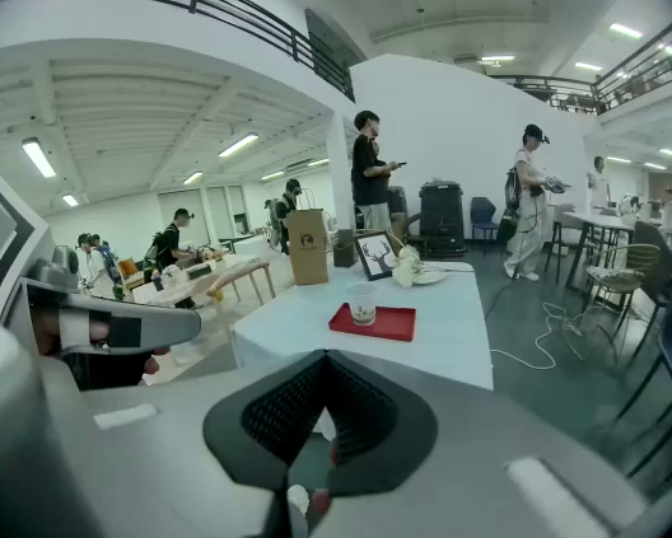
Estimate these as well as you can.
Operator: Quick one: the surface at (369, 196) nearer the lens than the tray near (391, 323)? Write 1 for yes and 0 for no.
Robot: 0
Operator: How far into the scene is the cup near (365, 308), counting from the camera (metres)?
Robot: Roughly 0.424 metres.
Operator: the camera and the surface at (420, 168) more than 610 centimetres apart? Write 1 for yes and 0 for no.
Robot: 0
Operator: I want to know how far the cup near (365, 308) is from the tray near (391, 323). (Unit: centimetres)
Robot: It comes to 7.9 centimetres.
